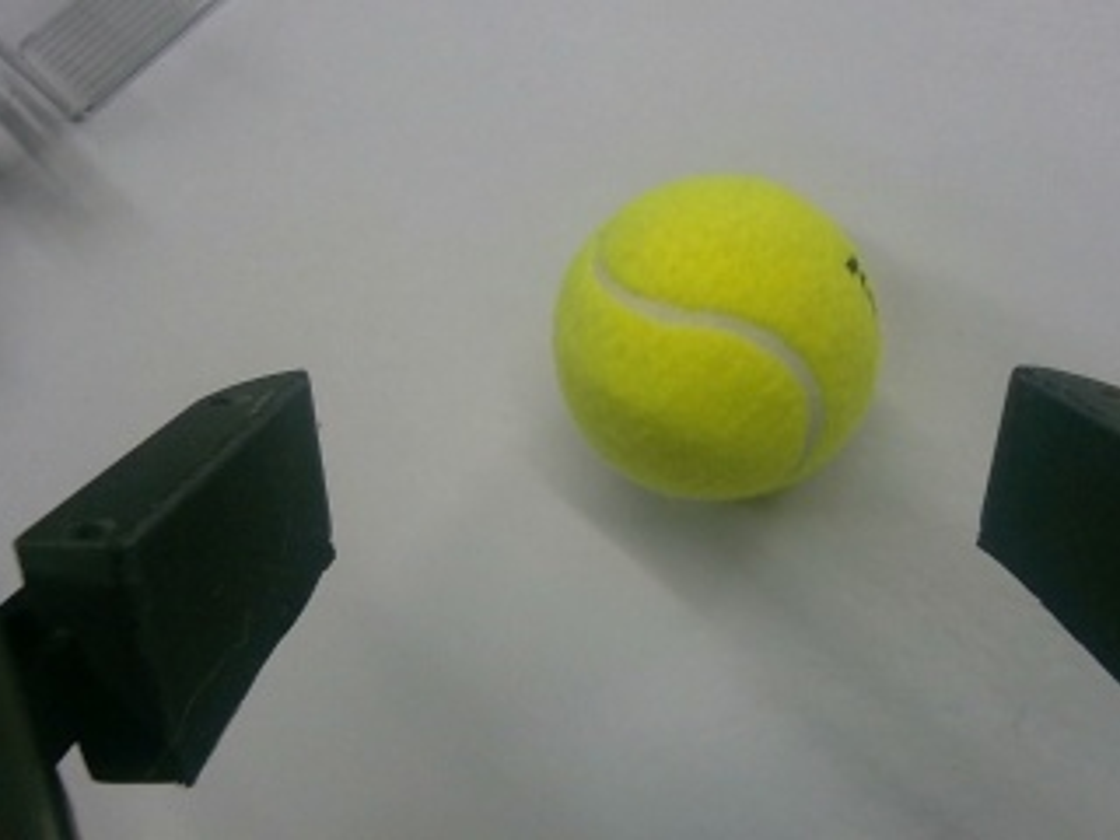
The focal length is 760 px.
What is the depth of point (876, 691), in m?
0.15
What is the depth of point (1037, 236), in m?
0.18
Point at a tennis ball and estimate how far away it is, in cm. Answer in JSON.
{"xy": [719, 330], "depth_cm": 12.6}
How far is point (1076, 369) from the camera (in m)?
0.17
